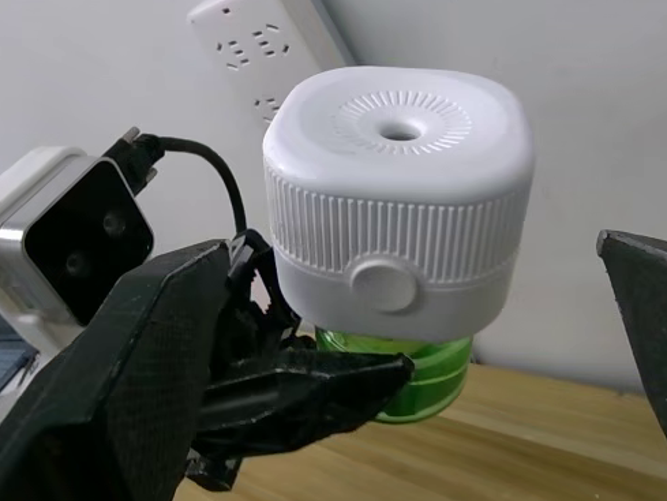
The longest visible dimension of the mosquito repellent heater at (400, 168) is 91 mm.
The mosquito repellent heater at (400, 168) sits 91 mm from the camera.
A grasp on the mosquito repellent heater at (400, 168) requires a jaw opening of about 47 mm.
